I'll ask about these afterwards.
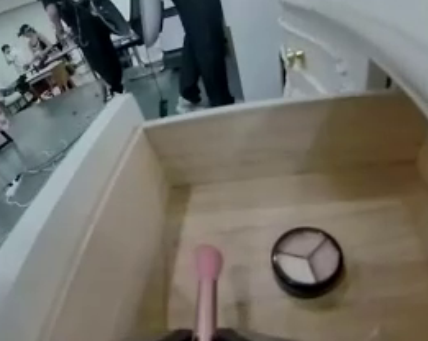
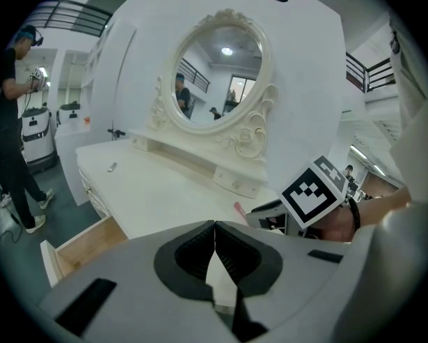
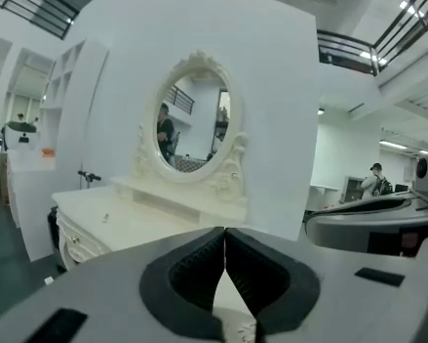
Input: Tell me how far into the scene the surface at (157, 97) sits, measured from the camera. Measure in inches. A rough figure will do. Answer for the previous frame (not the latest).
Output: 19 inches
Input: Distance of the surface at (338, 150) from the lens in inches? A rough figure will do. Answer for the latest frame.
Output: 116 inches
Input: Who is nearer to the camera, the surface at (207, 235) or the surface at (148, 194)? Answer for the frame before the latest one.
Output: The surface at (207, 235)
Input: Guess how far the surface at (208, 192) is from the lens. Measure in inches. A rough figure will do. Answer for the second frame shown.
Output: 13 inches
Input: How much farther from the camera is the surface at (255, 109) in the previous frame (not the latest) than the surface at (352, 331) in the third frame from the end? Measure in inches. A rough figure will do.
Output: 9 inches
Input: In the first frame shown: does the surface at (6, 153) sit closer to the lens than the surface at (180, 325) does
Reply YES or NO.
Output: NO
